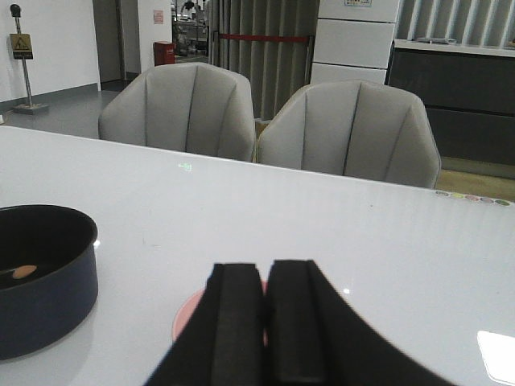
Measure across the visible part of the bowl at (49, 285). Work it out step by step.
Actual span: about 16.4 cm
Edge pixels: (49, 205), (49, 344)
Span in the image = 344 - 205 = 139 px
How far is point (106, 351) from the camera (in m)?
0.400
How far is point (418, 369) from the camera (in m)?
0.070
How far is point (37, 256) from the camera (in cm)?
50.3
